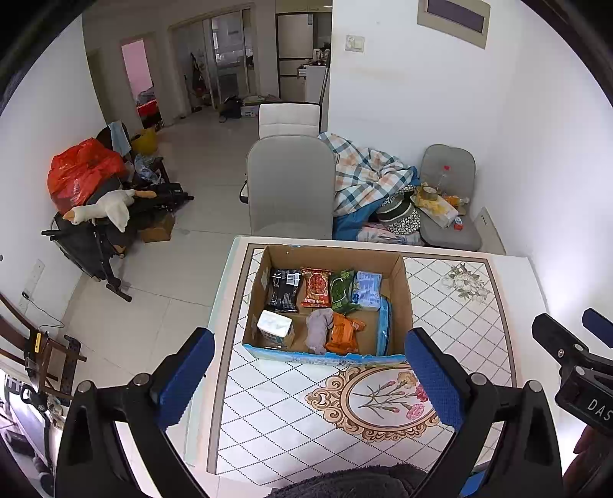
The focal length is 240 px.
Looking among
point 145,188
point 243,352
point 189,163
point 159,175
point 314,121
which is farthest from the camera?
point 189,163

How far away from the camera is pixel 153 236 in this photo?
1.65 metres

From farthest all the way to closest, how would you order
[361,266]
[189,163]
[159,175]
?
[189,163] > [159,175] > [361,266]

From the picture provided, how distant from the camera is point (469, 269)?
25.69 inches

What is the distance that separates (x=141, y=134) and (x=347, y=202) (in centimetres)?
342.3

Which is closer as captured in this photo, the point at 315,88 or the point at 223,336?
the point at 223,336

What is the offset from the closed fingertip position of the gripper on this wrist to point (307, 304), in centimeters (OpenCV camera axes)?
(-0.4, 7.1, 42.7)

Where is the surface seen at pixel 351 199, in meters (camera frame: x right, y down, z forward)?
(0.208, -0.296, 1.100)

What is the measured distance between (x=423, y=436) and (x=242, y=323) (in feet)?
1.74

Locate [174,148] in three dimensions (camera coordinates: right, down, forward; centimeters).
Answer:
(-194.9, -161.8, 271.9)

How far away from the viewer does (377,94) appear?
3.139 ft

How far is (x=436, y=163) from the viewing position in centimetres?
114.1

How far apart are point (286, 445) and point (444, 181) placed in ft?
4.78

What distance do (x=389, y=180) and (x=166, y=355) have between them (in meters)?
1.62

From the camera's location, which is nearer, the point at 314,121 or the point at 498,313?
the point at 498,313

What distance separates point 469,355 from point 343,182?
36.62 inches

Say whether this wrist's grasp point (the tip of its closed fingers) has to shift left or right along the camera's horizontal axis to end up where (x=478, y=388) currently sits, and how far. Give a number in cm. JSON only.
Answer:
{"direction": "right", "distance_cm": 6.1}

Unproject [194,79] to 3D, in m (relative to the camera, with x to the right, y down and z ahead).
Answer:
(-2.353, -3.749, 3.339)

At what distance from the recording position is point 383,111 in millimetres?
1029

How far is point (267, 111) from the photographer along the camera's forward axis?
1252 millimetres

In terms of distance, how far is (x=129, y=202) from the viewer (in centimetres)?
129.0

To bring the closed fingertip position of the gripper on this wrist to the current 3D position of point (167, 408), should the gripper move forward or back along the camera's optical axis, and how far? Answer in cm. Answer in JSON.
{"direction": "back", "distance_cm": 7.1}

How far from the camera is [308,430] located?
412mm

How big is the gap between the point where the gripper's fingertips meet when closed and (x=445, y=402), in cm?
8.5

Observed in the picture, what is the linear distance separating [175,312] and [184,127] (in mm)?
3514

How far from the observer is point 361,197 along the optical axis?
3.607 feet

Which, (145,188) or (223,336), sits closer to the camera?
(223,336)
